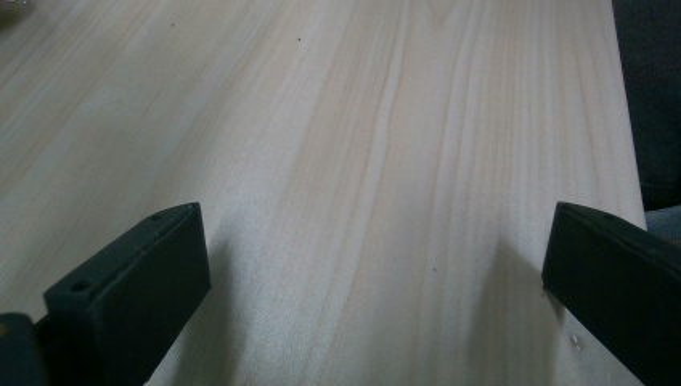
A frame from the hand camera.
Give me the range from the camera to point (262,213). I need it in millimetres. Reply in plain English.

The camera sees point (262,213) at a depth of 108 millimetres.

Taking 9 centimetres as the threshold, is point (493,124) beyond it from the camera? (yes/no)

Yes

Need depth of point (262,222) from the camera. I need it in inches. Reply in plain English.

Point (262,222) is at a depth of 4.2 inches.

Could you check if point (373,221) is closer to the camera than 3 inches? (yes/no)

No

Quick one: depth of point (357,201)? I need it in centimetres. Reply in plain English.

The range from the camera to point (357,201) is 11.0 centimetres.

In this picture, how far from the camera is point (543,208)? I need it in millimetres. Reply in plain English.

The range from the camera to point (543,208) is 109 millimetres.

